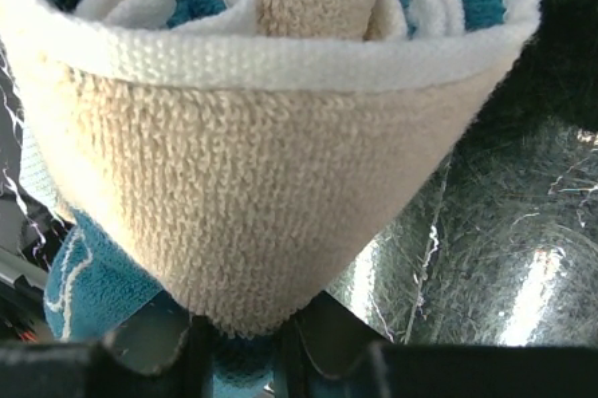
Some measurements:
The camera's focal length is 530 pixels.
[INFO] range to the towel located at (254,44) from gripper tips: 4 inches.
